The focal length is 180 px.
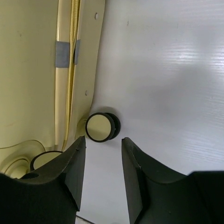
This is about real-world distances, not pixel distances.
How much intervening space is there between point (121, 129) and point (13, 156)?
20.2 centimetres

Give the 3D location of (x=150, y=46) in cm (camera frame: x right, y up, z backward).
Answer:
(6.2, 10.7, -30.3)

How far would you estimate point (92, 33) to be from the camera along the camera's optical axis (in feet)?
0.950

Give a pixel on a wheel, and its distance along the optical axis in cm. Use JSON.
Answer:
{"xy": [100, 127], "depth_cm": 32.7}

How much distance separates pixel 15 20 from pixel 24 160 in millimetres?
163

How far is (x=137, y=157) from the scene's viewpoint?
0.098 meters

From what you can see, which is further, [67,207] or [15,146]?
[15,146]

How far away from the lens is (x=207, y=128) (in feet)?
0.989

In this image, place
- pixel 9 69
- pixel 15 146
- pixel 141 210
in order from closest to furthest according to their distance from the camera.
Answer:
pixel 141 210 < pixel 9 69 < pixel 15 146

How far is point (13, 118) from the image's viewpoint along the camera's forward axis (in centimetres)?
20.7

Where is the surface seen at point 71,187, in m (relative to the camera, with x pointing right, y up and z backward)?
(-0.019, -0.036, -0.087)

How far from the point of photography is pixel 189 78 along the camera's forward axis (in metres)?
0.292

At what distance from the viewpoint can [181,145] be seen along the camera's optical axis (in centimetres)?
32.5

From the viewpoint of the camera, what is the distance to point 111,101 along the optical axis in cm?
35.9

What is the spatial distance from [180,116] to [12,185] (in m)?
0.306

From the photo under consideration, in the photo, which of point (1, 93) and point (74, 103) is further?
point (74, 103)

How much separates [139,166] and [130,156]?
0.051ft

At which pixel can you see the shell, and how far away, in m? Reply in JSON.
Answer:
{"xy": [5, 70], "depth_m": 0.183}

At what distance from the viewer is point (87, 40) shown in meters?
0.283
